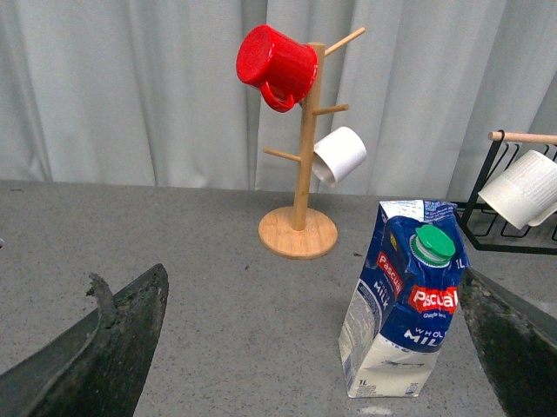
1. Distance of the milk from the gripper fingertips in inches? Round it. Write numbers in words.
Eight inches
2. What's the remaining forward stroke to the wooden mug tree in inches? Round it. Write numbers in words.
Sixteen inches
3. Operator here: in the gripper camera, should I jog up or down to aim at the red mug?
Up
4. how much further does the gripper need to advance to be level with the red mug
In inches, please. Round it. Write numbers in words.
Thirteen inches
